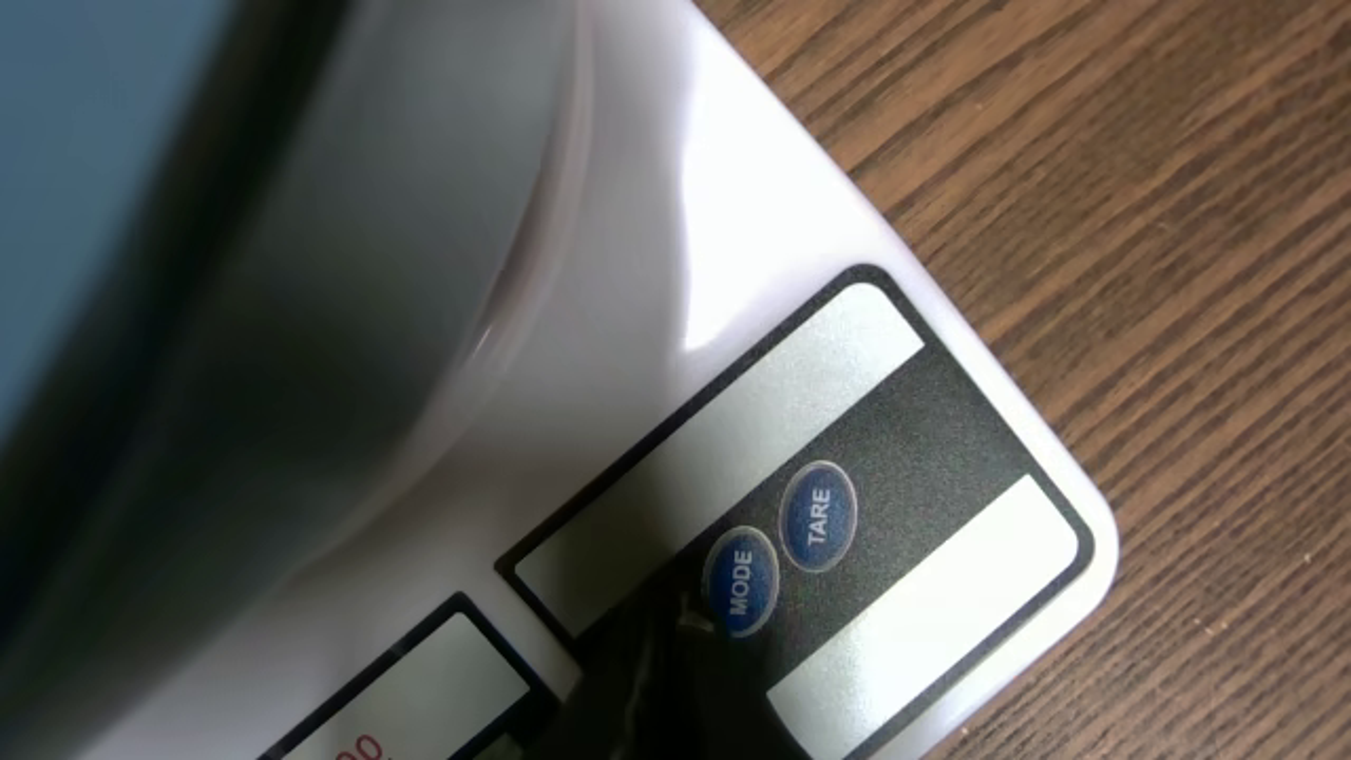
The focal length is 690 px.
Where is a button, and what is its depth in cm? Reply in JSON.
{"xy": [817, 509], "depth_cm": 9.6}
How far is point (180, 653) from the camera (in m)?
0.096
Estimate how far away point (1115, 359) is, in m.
0.114
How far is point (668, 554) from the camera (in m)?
0.096
